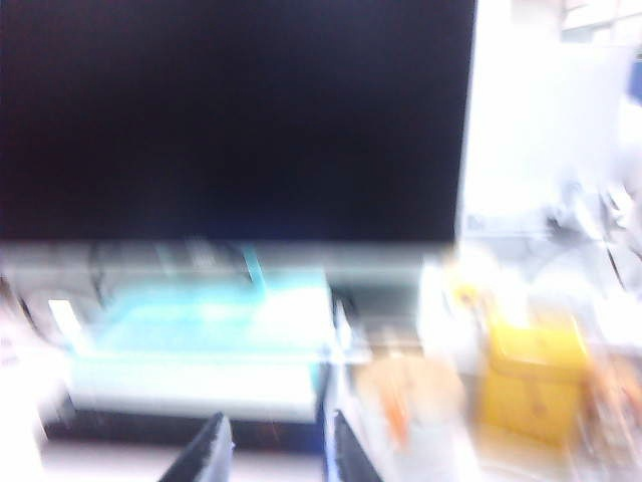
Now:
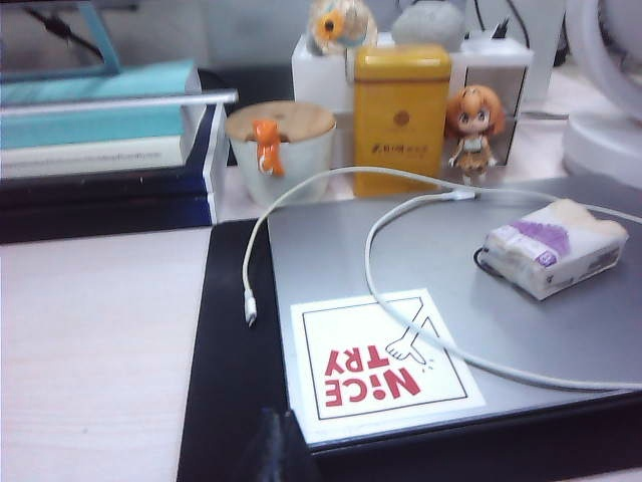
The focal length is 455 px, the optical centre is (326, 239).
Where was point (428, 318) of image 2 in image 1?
out of view
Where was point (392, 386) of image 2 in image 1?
out of view
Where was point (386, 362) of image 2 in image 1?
out of view
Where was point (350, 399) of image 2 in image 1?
out of view
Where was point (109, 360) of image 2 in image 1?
out of view
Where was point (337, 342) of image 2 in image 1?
out of view
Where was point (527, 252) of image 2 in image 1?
out of view
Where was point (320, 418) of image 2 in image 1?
out of view
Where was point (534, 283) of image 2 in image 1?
out of view
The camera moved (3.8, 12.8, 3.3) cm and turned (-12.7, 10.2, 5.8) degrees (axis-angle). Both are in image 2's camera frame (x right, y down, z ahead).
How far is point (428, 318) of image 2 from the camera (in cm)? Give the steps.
Match in image 1: out of view, so can't triangulate
Estimated depth ≈ 27.9 cm
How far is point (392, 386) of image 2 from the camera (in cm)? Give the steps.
Match in image 1: out of view, so can't triangulate
Estimated depth ≈ 23.9 cm
